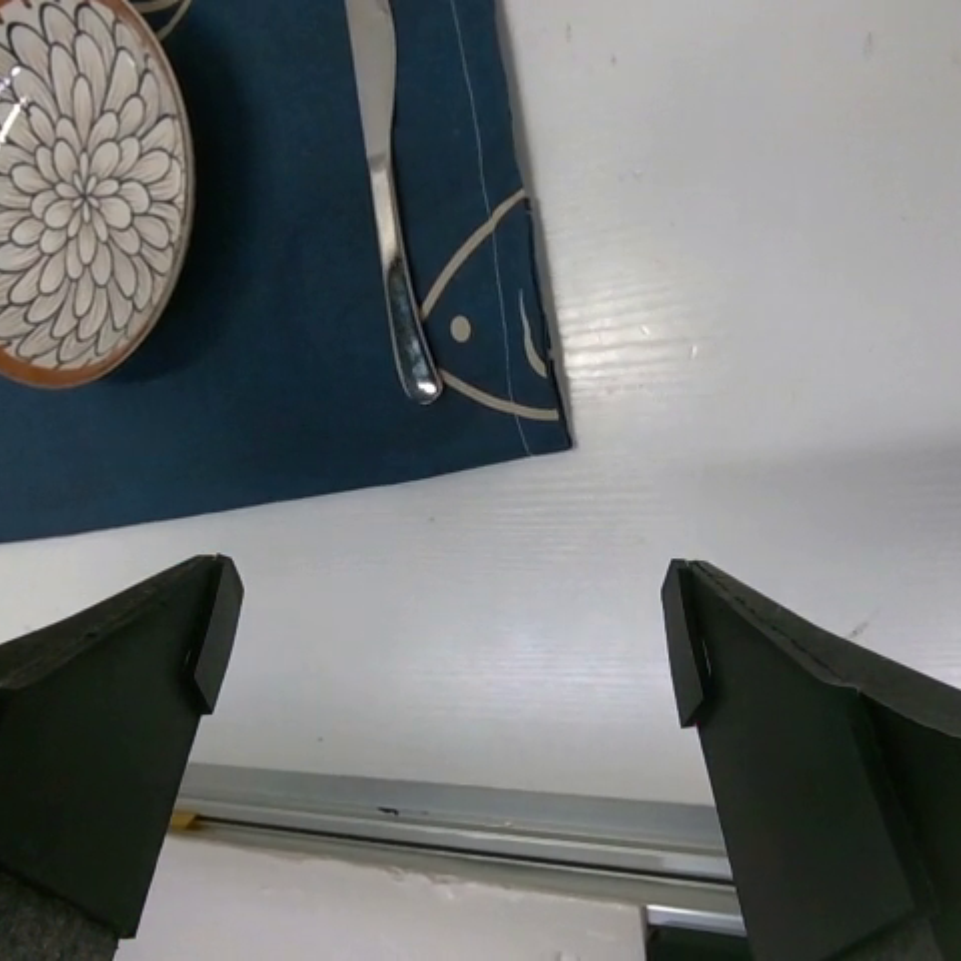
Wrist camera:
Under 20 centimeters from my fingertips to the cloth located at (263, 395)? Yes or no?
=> no
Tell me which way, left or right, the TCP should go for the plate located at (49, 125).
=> left
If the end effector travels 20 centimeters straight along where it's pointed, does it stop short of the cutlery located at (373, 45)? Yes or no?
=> yes
